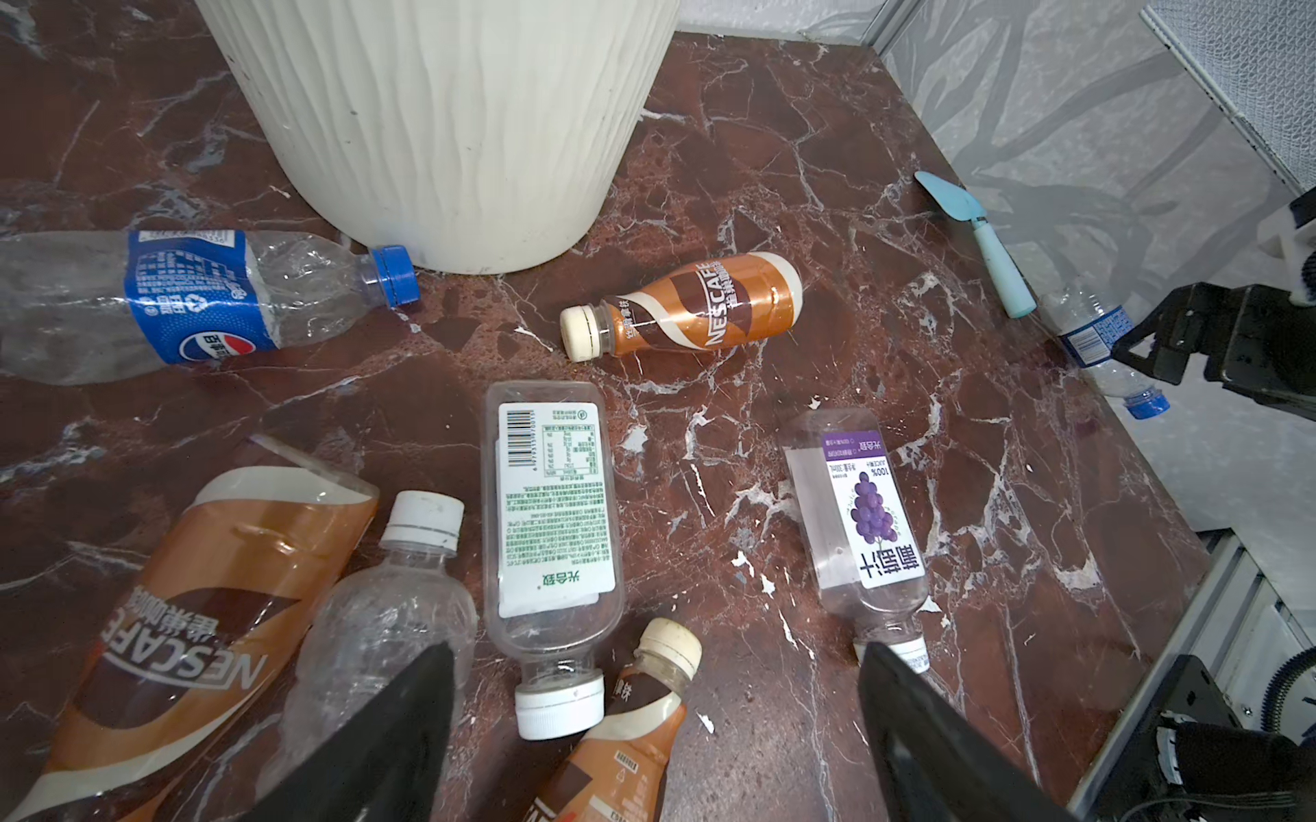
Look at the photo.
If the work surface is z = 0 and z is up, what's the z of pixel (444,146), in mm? 100 millimeters.
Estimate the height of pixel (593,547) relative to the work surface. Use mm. 40 millimeters.
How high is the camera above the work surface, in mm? 274 millimeters.
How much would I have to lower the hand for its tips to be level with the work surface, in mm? 173 millimeters.
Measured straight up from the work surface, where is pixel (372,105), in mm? 111 millimeters.
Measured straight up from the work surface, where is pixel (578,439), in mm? 42 millimeters.
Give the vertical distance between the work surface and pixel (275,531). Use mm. 62 millimeters.
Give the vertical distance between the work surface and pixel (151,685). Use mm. 55 millimeters.
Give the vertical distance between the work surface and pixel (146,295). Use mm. 52 millimeters.
